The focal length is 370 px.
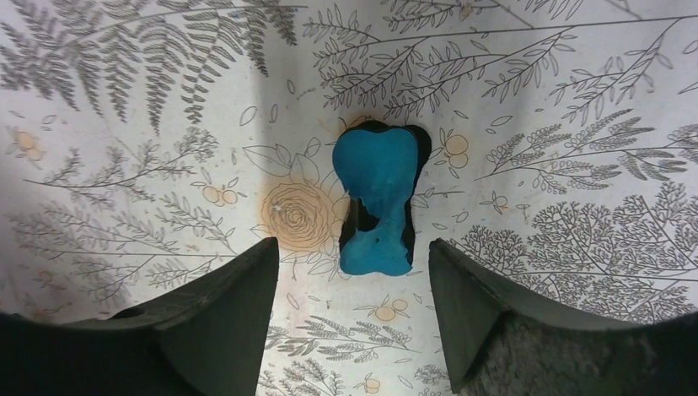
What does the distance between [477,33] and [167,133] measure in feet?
0.504

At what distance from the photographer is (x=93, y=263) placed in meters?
0.228

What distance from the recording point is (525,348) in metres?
0.062

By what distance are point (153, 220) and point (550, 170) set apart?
210mm

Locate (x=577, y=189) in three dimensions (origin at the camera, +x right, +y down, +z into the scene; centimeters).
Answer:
(10.7, -0.4, 16.9)

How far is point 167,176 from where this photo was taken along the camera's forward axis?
196 mm

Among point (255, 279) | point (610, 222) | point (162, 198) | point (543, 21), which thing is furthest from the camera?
point (162, 198)

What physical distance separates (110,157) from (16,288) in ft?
0.442

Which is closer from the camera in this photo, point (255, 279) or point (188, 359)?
point (188, 359)

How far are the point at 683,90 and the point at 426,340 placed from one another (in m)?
0.173

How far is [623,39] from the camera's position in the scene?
14.3 cm

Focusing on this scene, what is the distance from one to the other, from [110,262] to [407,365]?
0.639 ft

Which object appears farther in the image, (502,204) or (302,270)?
(302,270)

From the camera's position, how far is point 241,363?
0.100 meters

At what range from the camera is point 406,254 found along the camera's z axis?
0.560ft

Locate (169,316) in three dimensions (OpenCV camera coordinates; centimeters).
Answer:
(-3.4, 2.3, 7.0)

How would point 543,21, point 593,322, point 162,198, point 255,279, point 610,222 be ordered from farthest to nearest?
point 162,198
point 610,222
point 543,21
point 255,279
point 593,322

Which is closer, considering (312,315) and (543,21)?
(543,21)

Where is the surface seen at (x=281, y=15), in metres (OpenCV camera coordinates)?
(-0.029, -0.078, 0.157)

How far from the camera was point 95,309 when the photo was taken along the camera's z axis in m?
0.243

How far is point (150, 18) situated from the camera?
165 millimetres

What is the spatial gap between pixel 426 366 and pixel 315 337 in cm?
7.1

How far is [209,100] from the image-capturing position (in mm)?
176
